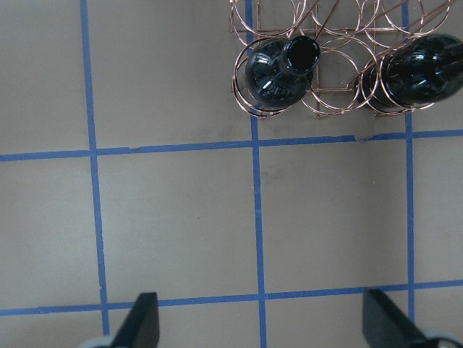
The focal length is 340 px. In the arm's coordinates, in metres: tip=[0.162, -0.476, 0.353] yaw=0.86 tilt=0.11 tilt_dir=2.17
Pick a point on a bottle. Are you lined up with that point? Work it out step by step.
Bottle: at (277, 86)
Where the gripper would land: (235, 211)
Error right in the image ≈ 0.040 m
Error up in the image ≈ 0.144 m
Image right, in the arm's axes = (cos(yaw), sin(yaw)) = (cos(0.86), sin(0.86)) = (0.652, 0.758)
Image up, in the arm's axes = (-sin(yaw), cos(yaw)) = (-0.758, 0.652)
Move = error right * image right + error up * image up = 0.040 * (0.652, 0.758) + 0.144 * (-0.758, 0.652) = (-0.083, 0.124) m
Goal = tip + move = (0.162, -0.476) + (-0.083, 0.124) = (0.079, -0.352) m
Length of the move = sqrt((-0.083)^2 + 0.124^2) = 0.149 m
Lined up (within 0.02 m)? 0.149 >= 0.02, so no
